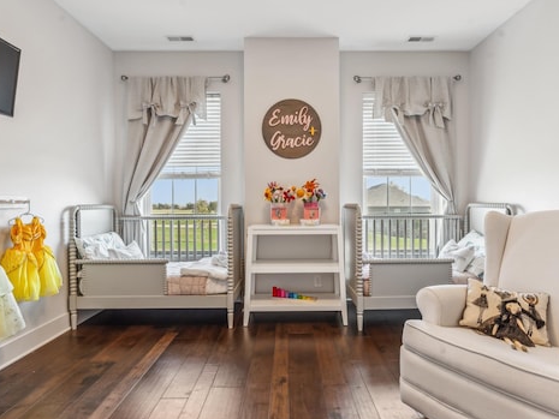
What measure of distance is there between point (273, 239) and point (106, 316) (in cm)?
167

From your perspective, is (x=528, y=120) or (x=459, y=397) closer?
(x=459, y=397)

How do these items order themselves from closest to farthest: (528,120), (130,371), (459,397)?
(459,397)
(130,371)
(528,120)

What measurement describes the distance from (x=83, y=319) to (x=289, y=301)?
1.78 meters

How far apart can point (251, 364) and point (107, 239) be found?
6.20 feet

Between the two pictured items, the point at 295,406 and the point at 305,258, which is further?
the point at 305,258

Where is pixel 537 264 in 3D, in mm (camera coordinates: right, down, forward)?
(1262, 270, 2000)

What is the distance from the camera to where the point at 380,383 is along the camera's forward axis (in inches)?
90.8

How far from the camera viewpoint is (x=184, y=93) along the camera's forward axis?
4206 mm

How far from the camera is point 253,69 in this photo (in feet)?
12.6

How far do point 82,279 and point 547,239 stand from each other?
3.23 m

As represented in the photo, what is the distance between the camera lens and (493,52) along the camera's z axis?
372 centimetres

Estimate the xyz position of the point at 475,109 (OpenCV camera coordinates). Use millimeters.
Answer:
(1953, -994, 4094)

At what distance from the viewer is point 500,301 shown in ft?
6.21

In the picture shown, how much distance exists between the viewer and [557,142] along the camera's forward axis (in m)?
2.84

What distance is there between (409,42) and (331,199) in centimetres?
171

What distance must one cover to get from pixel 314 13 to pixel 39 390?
3.19 meters

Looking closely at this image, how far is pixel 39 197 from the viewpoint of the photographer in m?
3.03

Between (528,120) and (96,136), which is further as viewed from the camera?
(96,136)

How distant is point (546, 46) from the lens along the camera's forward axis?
116 inches

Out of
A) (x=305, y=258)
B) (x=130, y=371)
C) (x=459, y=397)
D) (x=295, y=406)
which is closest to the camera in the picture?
(x=459, y=397)

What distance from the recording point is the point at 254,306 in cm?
340

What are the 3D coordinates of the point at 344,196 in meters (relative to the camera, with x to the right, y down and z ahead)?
(0.67, -0.14, 4.27)
